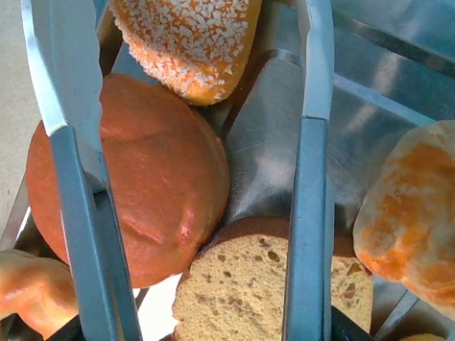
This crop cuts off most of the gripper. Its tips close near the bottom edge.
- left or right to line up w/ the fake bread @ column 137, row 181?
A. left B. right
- A
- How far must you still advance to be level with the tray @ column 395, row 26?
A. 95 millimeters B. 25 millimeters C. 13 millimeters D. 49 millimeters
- A
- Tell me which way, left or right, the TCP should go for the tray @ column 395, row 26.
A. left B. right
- B
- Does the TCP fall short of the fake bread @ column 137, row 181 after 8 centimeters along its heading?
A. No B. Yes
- A
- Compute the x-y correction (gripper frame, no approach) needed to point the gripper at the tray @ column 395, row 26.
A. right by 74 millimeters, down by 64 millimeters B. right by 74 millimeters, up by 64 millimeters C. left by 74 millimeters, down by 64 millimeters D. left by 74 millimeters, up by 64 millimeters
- B
